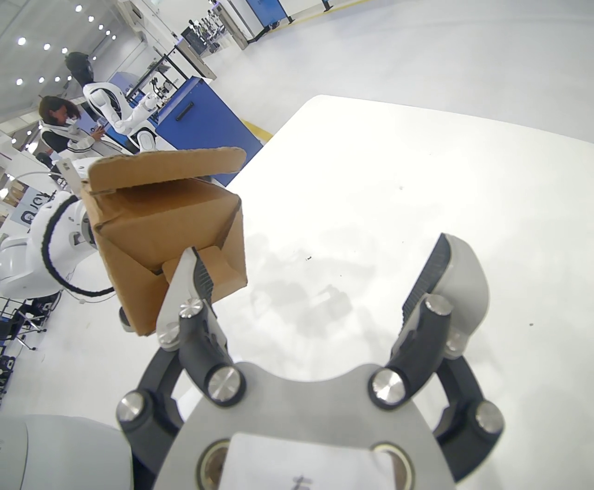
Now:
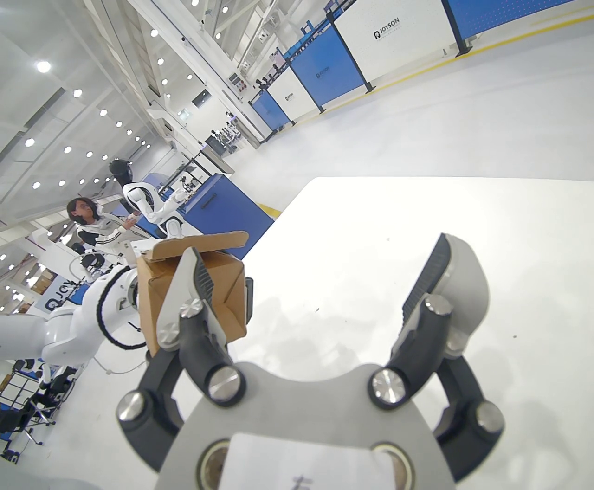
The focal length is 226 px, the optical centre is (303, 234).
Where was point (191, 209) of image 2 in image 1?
[164, 119]
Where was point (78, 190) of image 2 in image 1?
[38, 90]
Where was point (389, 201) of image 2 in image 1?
[407, 132]
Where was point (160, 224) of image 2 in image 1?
[131, 136]
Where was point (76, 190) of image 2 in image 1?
[36, 91]
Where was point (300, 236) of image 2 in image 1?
[295, 165]
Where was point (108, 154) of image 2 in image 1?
[68, 46]
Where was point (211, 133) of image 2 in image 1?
[189, 24]
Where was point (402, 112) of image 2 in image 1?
[423, 23]
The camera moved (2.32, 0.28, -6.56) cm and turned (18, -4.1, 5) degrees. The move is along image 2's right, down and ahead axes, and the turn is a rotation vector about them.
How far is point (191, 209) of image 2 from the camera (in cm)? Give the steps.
Match in image 1: (164, 119)
Lens distortion: too large to triangulate
Estimated depth ~ 157.2 cm
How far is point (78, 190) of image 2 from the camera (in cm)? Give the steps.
Match in image 1: (38, 90)
Lens distortion: too large to triangulate
Estimated depth ~ 551.8 cm
